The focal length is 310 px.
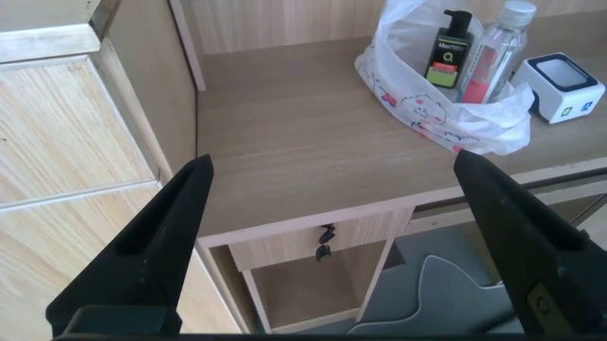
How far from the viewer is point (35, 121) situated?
232mm

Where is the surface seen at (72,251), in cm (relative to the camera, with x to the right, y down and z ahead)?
(-26.3, 7.7, 35.1)

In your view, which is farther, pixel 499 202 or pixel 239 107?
pixel 239 107

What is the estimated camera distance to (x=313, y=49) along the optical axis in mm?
674

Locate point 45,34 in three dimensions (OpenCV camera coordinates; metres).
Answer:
(-0.162, -0.094, 0.191)

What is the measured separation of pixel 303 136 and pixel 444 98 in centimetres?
21.3

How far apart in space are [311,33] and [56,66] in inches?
22.17

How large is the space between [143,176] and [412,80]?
15.25 inches

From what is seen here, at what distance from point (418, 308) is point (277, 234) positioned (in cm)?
79.7

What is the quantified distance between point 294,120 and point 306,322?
621mm

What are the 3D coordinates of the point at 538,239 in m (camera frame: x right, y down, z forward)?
(0.062, 0.015, 0.083)

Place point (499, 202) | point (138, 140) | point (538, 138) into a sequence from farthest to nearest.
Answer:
point (538, 138), point (138, 140), point (499, 202)

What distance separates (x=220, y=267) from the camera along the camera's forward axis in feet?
1.59

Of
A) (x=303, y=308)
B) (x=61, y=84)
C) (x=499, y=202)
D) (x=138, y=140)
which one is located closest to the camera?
(x=499, y=202)

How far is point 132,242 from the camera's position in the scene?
0.289 ft

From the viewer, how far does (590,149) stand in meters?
0.49

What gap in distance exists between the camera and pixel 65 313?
6.9 cm

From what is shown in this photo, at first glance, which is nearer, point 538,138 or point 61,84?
point 61,84

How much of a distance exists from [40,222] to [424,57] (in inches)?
25.41

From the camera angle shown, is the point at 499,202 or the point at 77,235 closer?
the point at 499,202

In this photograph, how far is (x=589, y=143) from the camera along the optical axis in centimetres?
50.1

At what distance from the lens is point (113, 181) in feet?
0.95

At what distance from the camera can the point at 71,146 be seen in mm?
254
